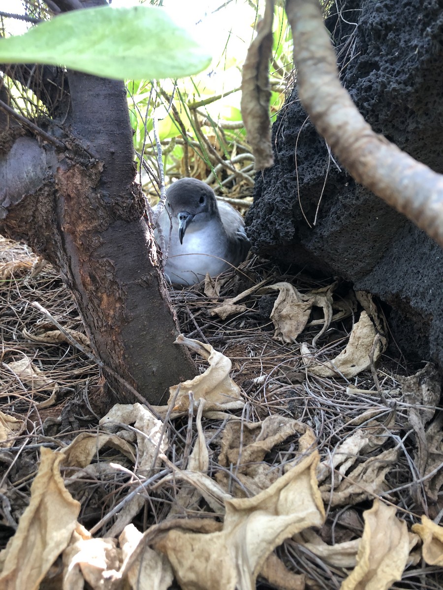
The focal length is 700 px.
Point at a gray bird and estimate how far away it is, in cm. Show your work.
Pixel: (199, 232)
Opposite edges: (187, 178), (210, 275)
Apparent size = √((210 - 187)² + (275 - 178)²) = 100 px
Physical size ≈ 10.8 cm
Depth = focal length · physical size / apparent size = 700 · 10.8 / 100 = 75.6 cm
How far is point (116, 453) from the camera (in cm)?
47.8
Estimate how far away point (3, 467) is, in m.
0.468
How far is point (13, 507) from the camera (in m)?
0.440
